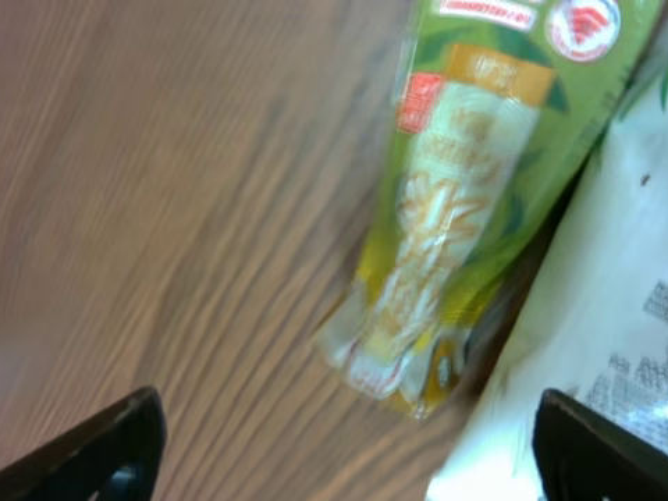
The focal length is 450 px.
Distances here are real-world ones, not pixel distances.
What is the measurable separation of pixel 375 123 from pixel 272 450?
0.530 ft

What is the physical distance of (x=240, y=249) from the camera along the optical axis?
7.88 inches

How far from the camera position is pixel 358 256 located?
18.0cm

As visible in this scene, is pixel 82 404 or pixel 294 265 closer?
pixel 294 265

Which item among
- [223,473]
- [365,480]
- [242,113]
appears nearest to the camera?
[242,113]

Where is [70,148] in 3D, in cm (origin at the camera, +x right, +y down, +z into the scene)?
(-12.9, -5.0, 22.3)

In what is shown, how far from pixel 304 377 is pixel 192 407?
2.77 inches

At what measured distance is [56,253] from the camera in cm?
24.5

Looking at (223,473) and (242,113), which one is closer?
(242,113)

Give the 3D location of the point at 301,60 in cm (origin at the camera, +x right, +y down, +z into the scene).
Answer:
(-1.2, -7.2, 17.0)

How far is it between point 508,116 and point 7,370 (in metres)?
0.32

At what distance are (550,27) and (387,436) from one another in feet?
0.54

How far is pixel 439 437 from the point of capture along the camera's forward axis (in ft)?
0.61

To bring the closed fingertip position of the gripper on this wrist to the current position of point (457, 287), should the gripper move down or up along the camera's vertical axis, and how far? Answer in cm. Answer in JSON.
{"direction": "up", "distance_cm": 2.4}

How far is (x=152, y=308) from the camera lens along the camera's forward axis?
22.8 centimetres

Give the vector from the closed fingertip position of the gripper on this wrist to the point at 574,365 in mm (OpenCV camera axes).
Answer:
(63, -3, 25)

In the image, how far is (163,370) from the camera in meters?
0.24

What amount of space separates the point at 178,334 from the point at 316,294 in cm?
8.1

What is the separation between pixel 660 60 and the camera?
0.353 feet

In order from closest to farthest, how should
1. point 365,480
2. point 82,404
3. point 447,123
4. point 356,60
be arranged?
point 447,123 < point 356,60 < point 365,480 < point 82,404

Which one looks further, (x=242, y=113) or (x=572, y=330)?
(x=242, y=113)

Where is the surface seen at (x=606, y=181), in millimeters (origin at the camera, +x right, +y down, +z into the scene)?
(73, -18, 118)

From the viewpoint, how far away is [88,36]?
203 mm

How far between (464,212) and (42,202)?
0.742 feet

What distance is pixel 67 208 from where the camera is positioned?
233 mm

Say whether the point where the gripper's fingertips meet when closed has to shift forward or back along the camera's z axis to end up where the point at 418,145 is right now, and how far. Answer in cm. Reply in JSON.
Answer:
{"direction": "forward", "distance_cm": 1.8}

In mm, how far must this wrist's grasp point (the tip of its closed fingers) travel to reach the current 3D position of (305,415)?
122
